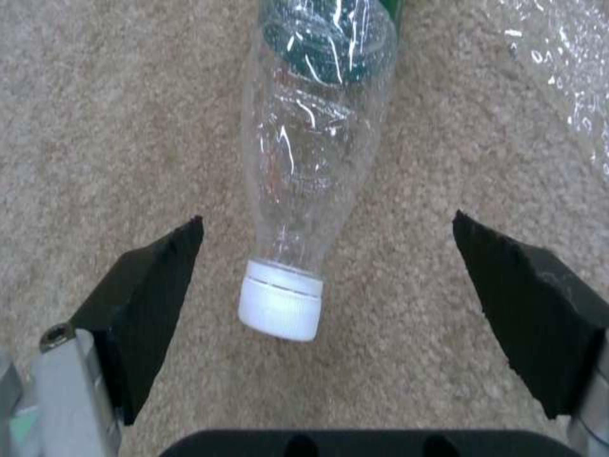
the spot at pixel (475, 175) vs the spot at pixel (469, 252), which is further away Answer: the spot at pixel (475, 175)
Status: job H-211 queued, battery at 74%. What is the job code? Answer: H-211
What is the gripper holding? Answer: Nothing, its jaws are open.
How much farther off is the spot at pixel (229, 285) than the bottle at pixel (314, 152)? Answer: about 0.041 m
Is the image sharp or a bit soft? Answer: A bit soft and grainy.
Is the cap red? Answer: No, it's white.
